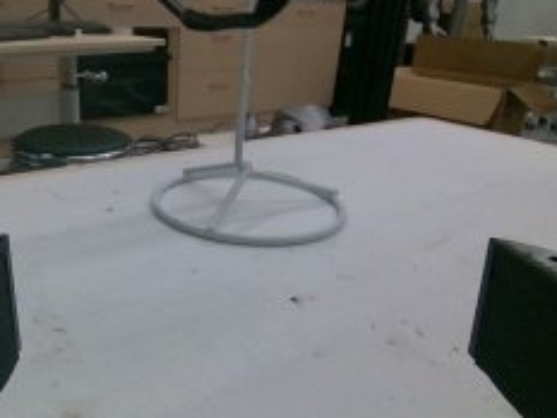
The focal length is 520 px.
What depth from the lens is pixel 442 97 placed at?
2084 mm

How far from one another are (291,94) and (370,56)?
1.80m

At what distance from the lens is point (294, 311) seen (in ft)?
0.84

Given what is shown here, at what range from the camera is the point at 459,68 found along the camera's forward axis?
227.1 centimetres

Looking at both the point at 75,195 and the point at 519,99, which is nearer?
the point at 75,195

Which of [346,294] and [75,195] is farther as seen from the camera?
[75,195]

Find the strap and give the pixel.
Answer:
(265, 6)

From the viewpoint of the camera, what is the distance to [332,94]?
141.42 inches

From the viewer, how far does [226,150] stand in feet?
1.70

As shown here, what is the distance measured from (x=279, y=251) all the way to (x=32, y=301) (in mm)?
146

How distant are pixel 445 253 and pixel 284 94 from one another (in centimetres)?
302.6

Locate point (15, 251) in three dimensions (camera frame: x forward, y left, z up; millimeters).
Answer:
(279, 151, -24)

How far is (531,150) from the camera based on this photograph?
63.0cm

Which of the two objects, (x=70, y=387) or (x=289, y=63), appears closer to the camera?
(x=70, y=387)

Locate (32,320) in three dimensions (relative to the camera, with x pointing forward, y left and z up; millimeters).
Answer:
(220, 112, -51)

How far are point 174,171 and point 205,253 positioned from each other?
15.3 centimetres

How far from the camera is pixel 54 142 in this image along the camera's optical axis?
1255mm

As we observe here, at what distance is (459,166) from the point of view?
0.53 m
